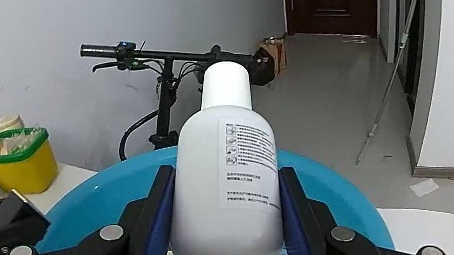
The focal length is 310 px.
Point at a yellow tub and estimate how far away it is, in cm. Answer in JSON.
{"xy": [29, 171], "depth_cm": 44.1}
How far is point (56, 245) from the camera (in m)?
0.265
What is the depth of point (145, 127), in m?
1.364
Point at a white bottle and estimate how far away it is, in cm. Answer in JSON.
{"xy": [228, 223], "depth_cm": 9.5}
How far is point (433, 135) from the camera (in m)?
1.238
